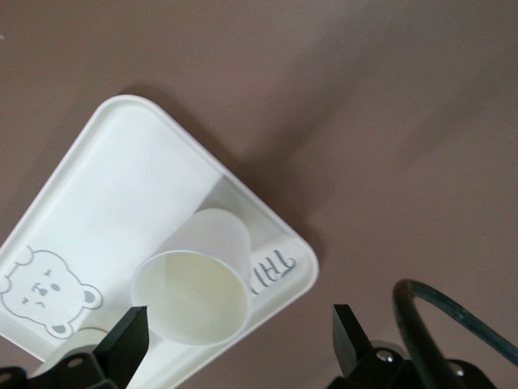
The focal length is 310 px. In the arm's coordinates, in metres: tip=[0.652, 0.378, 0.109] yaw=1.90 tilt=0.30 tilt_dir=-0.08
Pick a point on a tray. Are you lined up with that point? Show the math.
Tray: pixel (133, 176)
Spot straight below the gripper: (247, 276)
Error right in the image ≈ -0.104 m
Error up in the image ≈ 0.037 m
Image right, in the arm's axes = (cos(yaw), sin(yaw)) = (cos(1.90), sin(1.90)) = (-0.323, 0.946)
Image up, in the arm's axes = (-sin(yaw), cos(yaw)) = (-0.946, -0.323)
Move = error right × image right + error up × image up = -0.104 × (-0.323, 0.946) + 0.037 × (-0.946, -0.323) = (-0.001, -0.110) m
New position = tip + move = (0.652, 0.378) + (-0.001, -0.110) = (0.651, 0.268) m
Distance to move = √((-0.001)² + (-0.110)²) = 0.110 m
Lined up (within 0.02 m)? 0.110 ≥ 0.02, so no
